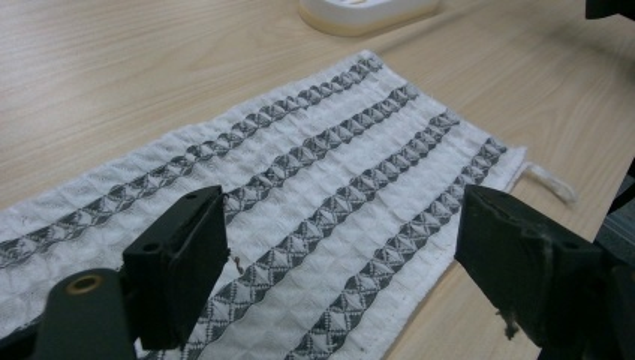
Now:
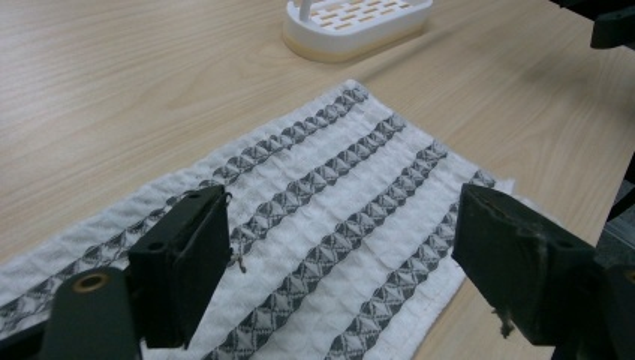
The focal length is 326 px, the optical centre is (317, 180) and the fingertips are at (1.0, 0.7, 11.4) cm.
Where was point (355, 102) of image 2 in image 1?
[370, 71]
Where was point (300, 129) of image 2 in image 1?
[316, 92]
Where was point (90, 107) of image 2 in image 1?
[109, 67]
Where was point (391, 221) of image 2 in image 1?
[404, 178]
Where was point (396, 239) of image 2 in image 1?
[409, 194]
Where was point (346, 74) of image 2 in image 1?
[361, 47]
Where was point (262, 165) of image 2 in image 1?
[279, 122]
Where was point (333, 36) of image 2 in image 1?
[349, 8]
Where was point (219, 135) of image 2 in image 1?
[239, 95]
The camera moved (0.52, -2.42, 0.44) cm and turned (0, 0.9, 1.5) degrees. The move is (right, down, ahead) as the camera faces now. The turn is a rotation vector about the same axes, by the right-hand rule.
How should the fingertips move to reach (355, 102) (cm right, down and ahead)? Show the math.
In image 1: (370, 71)
Lens distortion: small
With the camera's turn undone = (370, 71) rotated by (0, -0.9, -1.5) degrees = (362, 70)
Shift in y = 70 - 102 = -32 px
Pixels from centre = 70 - 180 = -110 px
Depth = (focal length × move down - pixels from centre × move ahead) / shift = (326 × (-2.42) - (-110) × 0.44) / (-32) = (-788.92 - (-48.4)) / (-32) = -740.52 / (-32) = 23.1 cm
Right of the camera = (x - centre x) × depth / focal length = (355 - 317) × 23.1 / 326 = 2.7 cm
Down from the camera = (y - centre y) × depth / focal length = (102 - 180) × 23.1 / 326 = -5.5 cm
From the fingertips = (right, down, depth) - fingertips = (2.7, -5.5, 23.1) - (1.0, 0.7, 11.4) = (1.7, -6.2, 11.7) cm
Is that point where the fingertips would close? no
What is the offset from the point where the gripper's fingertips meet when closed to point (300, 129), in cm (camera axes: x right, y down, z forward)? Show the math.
In image 1: (316, 92)
Lens distortion: small
With the camera's turn undone = (316, 92) rotated by (0, -0.9, -1.5) degrees = (309, 92)
Shift in y = 92 - 129 = -37 px
Pixels from centre = 92 - 180 = -88 px
Depth = (focal length × move down - pixels from centre × move ahead) / shift = (326 × (-2.42) - (-88) × 0.44) / (-37) = (-788.92 - (-38.72)) / (-37) = -750.2 / (-37) = 20.3 cm
Right of the camera = (x - centre x) × depth / focal length = (300 - 317) × 20.3 / 326 = -1.1 cm
Down from the camera = (y - centre y) × depth / focal length = (129 - 180) × 20.3 / 326 = -3.2 cm
From the fingertips = (right, down, depth) - fingertips = (-1.1, -3.2, 20.3) - (1.0, 0.7, 11.4) = (-2.1, -3.9, 8.9) cm
Is that point where the fingertips would close? no
